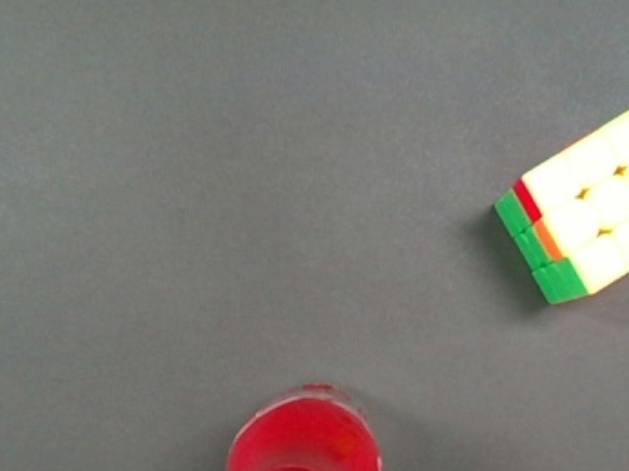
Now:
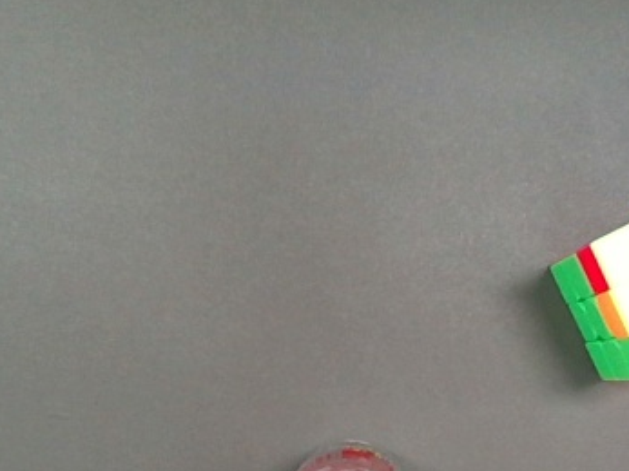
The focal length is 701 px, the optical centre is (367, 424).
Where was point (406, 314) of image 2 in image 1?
[367, 259]
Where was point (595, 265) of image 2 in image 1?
[528, 195]
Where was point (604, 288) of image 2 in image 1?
[538, 216]
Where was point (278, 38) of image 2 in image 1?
[228, 14]
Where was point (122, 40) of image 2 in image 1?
[85, 28]
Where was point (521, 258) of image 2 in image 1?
[467, 199]
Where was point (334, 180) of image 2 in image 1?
[291, 141]
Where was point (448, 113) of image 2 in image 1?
[389, 71]
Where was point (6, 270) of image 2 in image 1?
out of view
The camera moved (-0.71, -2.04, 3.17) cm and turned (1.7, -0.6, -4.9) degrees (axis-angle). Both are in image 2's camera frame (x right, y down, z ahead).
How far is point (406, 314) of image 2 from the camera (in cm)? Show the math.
Match in image 1: (367, 259)
Lens distortion: small
Corrected for the turn = (367, 259) rotated by (-1.7, 0.6, 4.9) degrees = (387, 282)
Disparity in y = 282 - 314 = -32 px
Pixels from centre = 282 - 424 = -142 px
Depth = (focal length * move down - pixels from centre * move ahead) / disparity = (701 * (-2.04) - (-142) * 3.17) / (-32) = (-1430.04 - (-450.14)) / (-32) = -979.9 / (-32) = 30.6 cm
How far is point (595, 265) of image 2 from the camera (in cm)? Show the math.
Match in image 1: (528, 195)
Lens distortion: small
Corrected for the turn = (528, 195) rotated by (-1.7, 0.6, 4.9) degrees = (552, 232)
Disparity in x = 552 - 595 = -43 px
Pixels from centre = 552 - 367 = 185 px
Depth = (focal length * move right - pixels from centre * move ahead) / disparity = (701 * (-0.71) - 185 * 3.17) / (-43) = (-497.71 - 586.45) / (-43) = -1084.16 / (-43) = 25.2 cm
